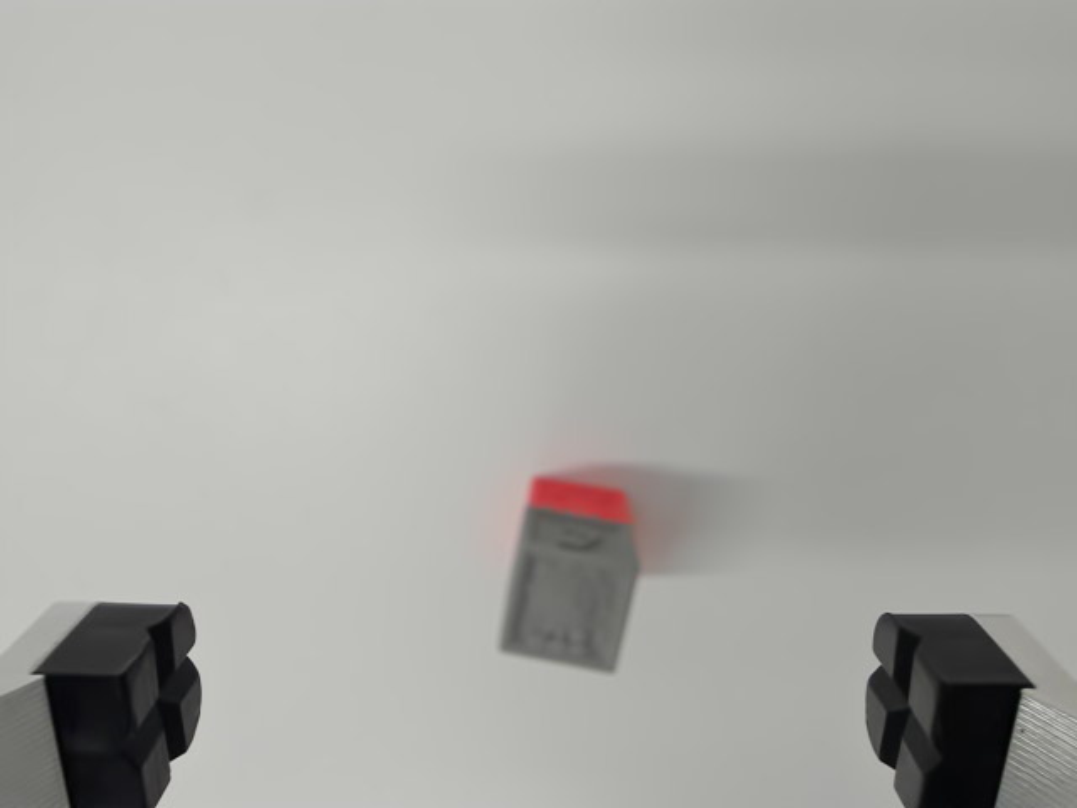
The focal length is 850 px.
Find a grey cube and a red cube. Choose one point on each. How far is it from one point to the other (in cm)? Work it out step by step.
Grey cube: pixel (571, 593), depth: about 38.3 cm
Red cube: pixel (581, 497), depth: about 46.4 cm
Offset in the image plane: about 3.5 cm
Depth offset = 46.4 - 38.3 = 8.1 cm
Straight-line distance = sqrt(offset in the image plane^2 + depth offset^2) = sqrt(3.5^2 + 8.1^2) = 8.8 cm
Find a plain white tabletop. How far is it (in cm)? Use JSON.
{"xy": [335, 253], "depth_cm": 45.9}
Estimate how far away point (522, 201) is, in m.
0.452
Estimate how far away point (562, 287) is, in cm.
46.0
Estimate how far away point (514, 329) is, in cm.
46.5
